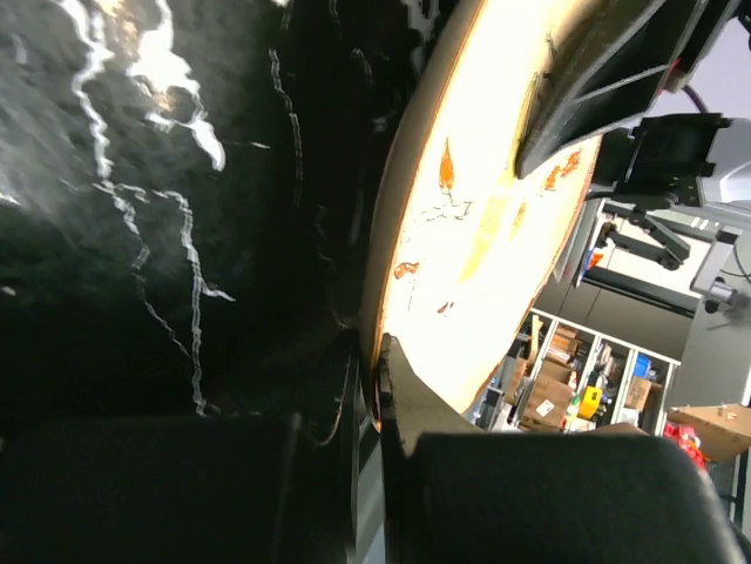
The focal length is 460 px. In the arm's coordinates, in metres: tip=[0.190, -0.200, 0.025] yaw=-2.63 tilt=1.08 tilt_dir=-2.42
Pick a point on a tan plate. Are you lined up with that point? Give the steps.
Tan plate: at (444, 267)
Going straight down, the gripper lands at: (325, 326)
Error right in the image ≈ 0.048 m
Error up in the image ≈ 0.003 m
Image right, in the arm's axes = (cos(yaw), sin(yaw)) = (cos(-2.63), sin(-2.63)) = (-0.872, -0.490)
Image up, in the arm's axes = (-sin(yaw), cos(yaw)) = (0.490, -0.872)
Move = error right · image right + error up · image up = 0.048 · (-0.872, -0.490) + 0.003 · (0.490, -0.872) = (-0.040, -0.026) m
New position = tip + move = (0.190, -0.200) + (-0.040, -0.026) = (0.150, -0.226) m
Distance to move = √((-0.040)² + (-0.026)²) = 0.048 m
Lined up (within 0.02 m)? 0.048 ≥ 0.02, so no
